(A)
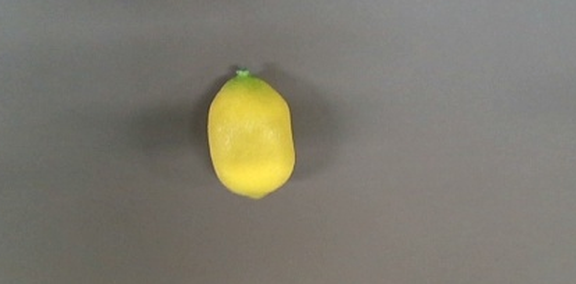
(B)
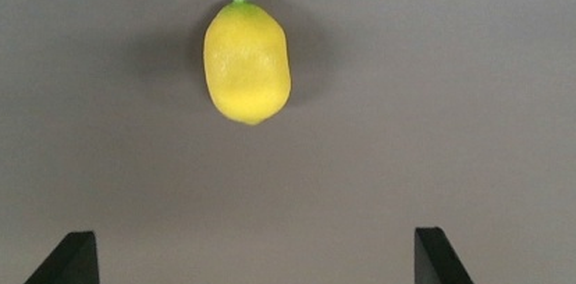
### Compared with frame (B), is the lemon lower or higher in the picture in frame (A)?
lower

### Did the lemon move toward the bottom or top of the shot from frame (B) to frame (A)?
bottom

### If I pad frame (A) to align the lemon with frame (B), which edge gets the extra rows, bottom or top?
bottom

